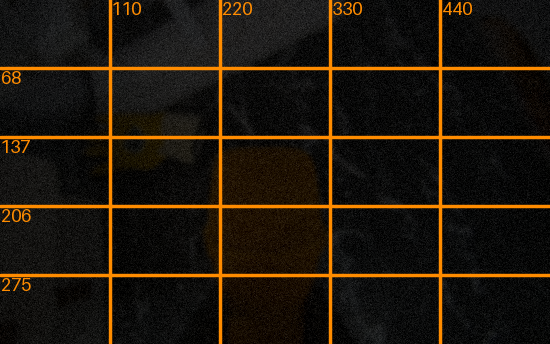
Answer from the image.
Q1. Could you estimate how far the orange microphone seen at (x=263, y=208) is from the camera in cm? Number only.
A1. 6.8

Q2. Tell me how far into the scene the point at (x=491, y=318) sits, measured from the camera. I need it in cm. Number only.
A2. 21.2

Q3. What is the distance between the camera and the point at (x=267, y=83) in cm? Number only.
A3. 32.1

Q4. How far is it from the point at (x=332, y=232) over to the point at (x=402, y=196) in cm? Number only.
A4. 10.0

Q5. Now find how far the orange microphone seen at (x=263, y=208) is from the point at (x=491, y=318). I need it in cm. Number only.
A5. 31.9

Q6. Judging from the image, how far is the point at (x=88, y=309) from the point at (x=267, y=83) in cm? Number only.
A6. 41.8

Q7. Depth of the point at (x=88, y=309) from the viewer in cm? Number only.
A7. 28.0

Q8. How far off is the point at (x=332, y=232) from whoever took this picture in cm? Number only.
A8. 26.0

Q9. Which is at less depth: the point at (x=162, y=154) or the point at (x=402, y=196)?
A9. point at (x=402, y=196)

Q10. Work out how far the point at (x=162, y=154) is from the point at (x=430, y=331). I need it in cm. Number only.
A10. 41.2

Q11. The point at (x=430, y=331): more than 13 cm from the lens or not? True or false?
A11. True.

